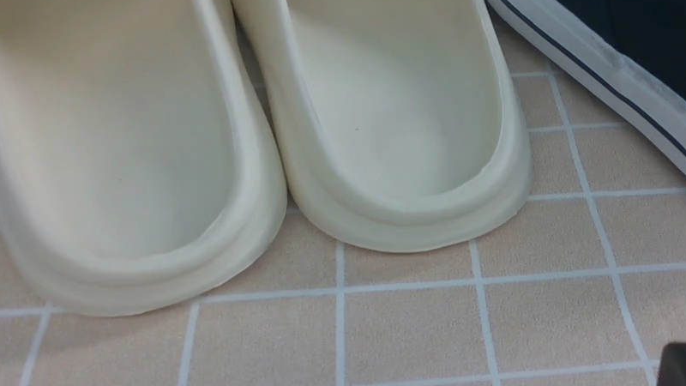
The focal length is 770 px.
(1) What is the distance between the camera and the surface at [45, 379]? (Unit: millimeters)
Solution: 301
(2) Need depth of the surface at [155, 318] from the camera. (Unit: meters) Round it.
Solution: 0.32
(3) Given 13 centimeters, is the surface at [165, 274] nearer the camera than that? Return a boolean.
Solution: False
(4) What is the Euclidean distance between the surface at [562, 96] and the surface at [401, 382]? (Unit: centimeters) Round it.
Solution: 19
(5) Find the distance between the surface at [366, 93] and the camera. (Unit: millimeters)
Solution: 381
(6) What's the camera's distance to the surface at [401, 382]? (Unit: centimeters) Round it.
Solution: 29
